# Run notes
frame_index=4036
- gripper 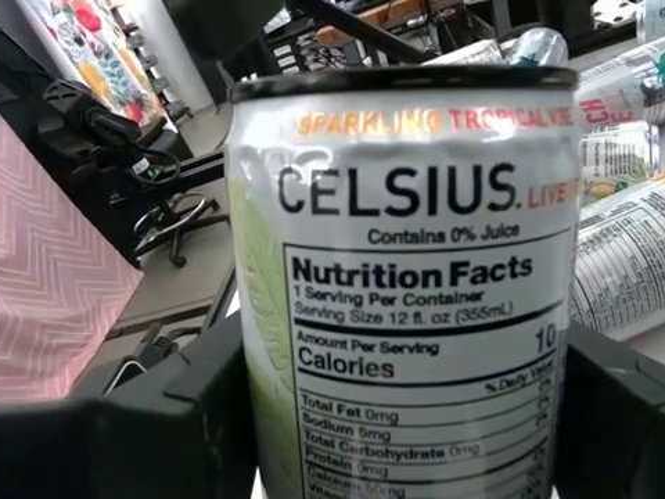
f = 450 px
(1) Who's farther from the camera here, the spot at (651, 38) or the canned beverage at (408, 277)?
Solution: Of the spot at (651, 38) and the canned beverage at (408, 277), the one farther from the camera is the spot at (651, 38).
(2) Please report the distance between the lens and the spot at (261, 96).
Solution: The distance from the camera to the spot at (261, 96) is 6.2 cm.
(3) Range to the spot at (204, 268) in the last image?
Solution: The photo places the spot at (204, 268) in the last image at a depth of 218.3 cm.
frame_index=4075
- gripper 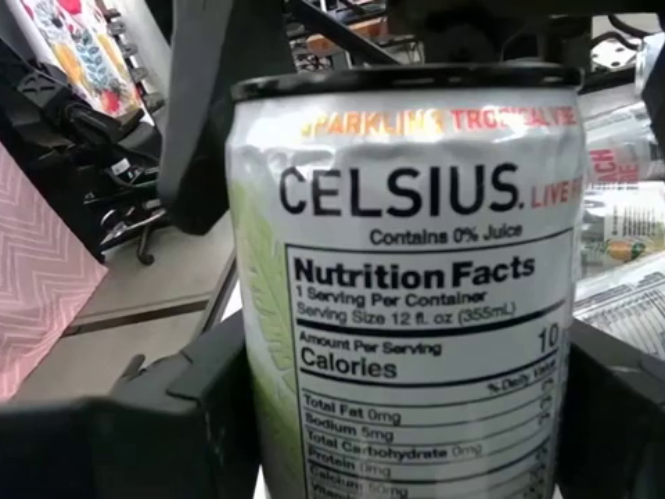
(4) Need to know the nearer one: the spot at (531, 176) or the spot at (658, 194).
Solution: For the spot at (531, 176) versus the spot at (658, 194), closer to the camera is the spot at (531, 176).
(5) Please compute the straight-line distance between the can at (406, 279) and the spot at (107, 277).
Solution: Taking depth into account, the can at (406, 279) and the spot at (107, 277) are 244.2 cm apart.
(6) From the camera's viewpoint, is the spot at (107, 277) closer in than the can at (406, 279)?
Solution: nope
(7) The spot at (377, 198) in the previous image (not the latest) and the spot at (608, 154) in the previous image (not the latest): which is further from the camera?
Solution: Checking the spot at (377, 198) in the previous image (not the latest) against the spot at (608, 154) in the previous image (not the latest), the farther from the camera turns out to be the spot at (608, 154) in the previous image (not the latest).
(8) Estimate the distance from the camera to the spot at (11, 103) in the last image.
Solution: The estimated depth of the spot at (11, 103) in the last image from the camera is 53.5 cm.
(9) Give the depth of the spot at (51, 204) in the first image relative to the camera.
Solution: The spot at (51, 204) in the first image lies at roughly 206.0 cm from the camera.
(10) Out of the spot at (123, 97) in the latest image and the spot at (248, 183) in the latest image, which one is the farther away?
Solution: Looking at the spot at (123, 97) in the latest image and the spot at (248, 183) in the latest image, the one further back is the spot at (123, 97) in the latest image.
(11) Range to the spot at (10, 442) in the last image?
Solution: Relative to the camera, the spot at (10, 442) in the last image sits at a depth of 3.7 cm.
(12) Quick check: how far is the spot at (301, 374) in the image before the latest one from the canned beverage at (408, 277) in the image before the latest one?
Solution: The distance from the spot at (301, 374) in the image before the latest one to the canned beverage at (408, 277) in the image before the latest one is 2.2 cm.
